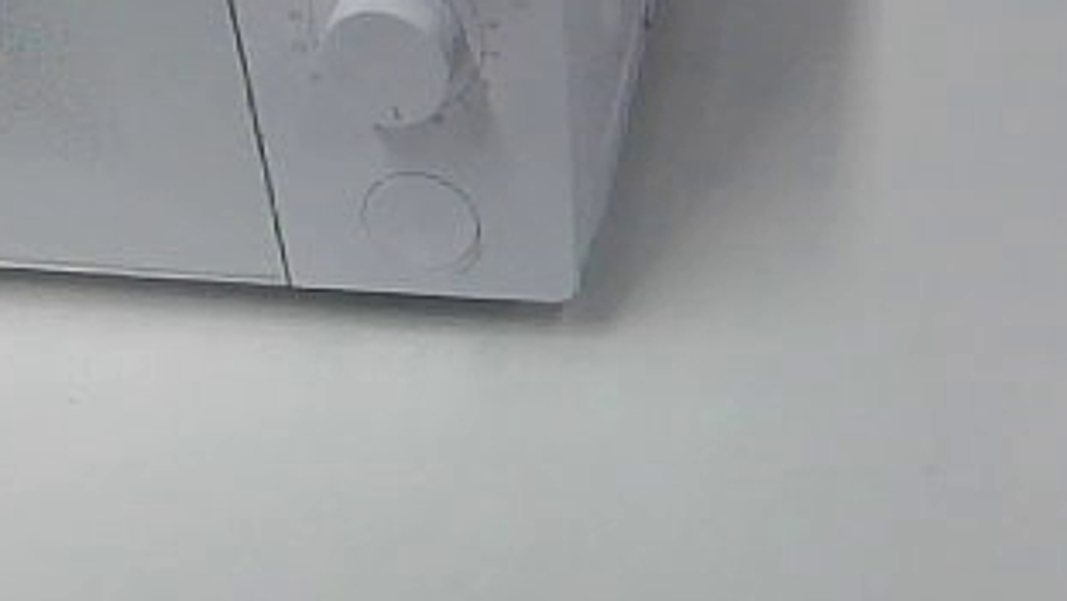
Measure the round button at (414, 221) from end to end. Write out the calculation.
Actual span ≈ 3.5 cm
Edge pixels: (365, 221), (478, 221)
Span in pixels = 478 - 365 = 113 px
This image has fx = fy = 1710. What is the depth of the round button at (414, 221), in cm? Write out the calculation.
Distance from the camera = focal length * actual span / span in pixels = 1710 * 3.5 / 113 = 53.0 cm
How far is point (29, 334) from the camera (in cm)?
55.9
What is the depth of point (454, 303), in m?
0.555
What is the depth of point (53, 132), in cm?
51.6
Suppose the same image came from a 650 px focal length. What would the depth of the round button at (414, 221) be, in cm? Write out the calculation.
Distance from the camera = focal length * actual span / span in pixels = 650 * 3.5 / 113 = 20.1 cm
